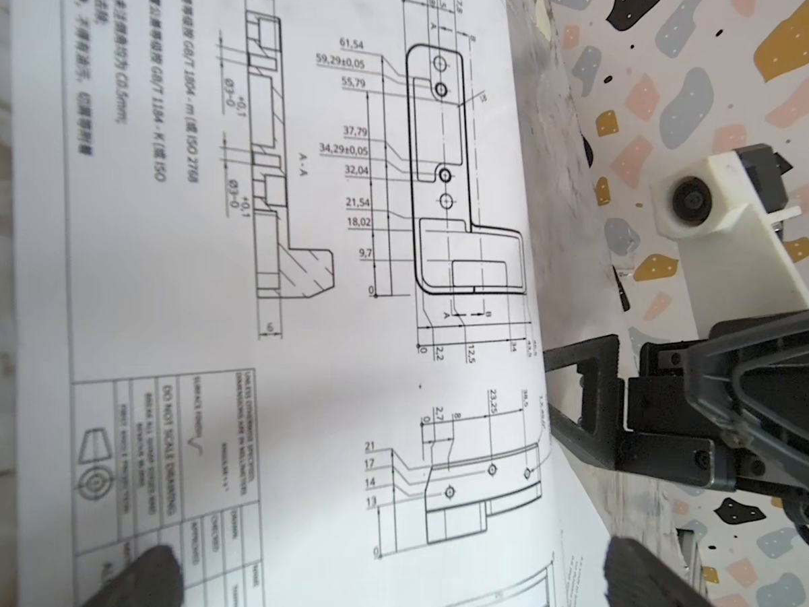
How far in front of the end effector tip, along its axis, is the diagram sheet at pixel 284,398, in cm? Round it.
Still 4 centimeters.
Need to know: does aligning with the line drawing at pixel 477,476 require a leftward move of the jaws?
no
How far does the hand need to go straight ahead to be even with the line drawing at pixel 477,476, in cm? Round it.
It's 5 centimeters.
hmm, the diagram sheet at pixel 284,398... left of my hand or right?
The answer is left.
